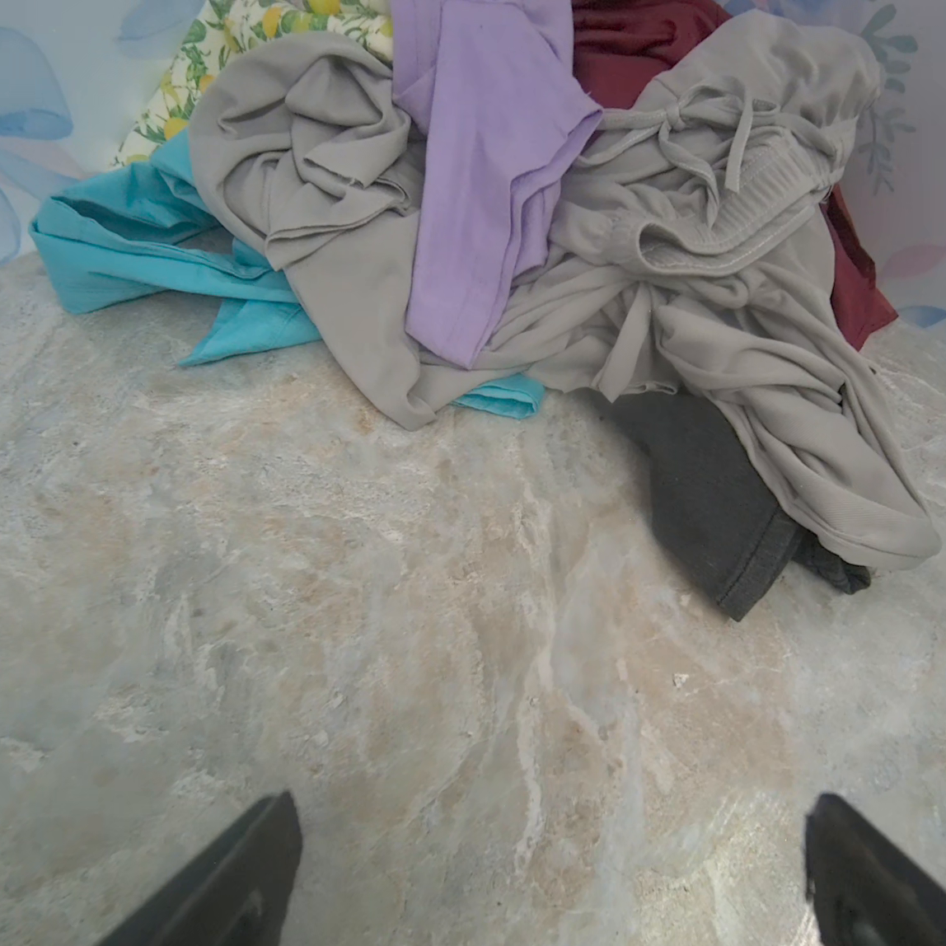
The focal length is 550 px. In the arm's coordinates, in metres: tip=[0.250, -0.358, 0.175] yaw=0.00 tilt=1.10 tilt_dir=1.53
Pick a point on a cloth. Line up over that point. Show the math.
Cloth: pixel (505, 114)
Spot straight below the gripper: (515, 892)
Error right in the image ≈ -0.020 m
Error up in the image ≈ 0.370 m
Image right, in the arm's axes = (cos(yaw), sin(yaw)) = (cos(0.00), sin(0.00)) = (1.000, 0.000)
Image up, in the arm's axes = (-sin(yaw), cos(yaw)) = (0.000, 1.000)
Move = error right * image right + error up * image up = -0.020 * (1.000, 0.000) + 0.370 * (0.000, 1.000) = (-0.020, 0.370) m
Target = tip + move = (0.250, -0.358) + (-0.020, 0.370) = (0.230, 0.012) m
Distance to move = sqrt((-0.020)^2 + 0.370^2) = 0.371 m
Lined up before the move (within 0.02 m)? 0.371 >= 0.02, so no
